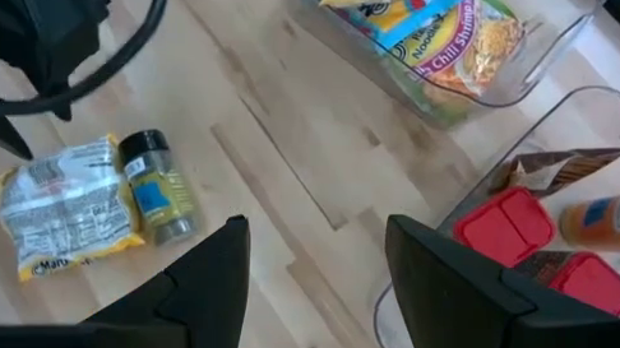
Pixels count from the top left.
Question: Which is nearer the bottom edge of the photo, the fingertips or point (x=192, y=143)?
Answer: The fingertips.

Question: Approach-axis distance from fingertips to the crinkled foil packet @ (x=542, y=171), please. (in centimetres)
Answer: 18.6 cm.

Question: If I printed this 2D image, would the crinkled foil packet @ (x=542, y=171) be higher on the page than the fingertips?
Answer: Yes.

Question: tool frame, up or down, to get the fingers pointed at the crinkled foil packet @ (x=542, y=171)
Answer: Down.

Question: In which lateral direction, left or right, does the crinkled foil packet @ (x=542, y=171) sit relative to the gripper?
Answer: Right.

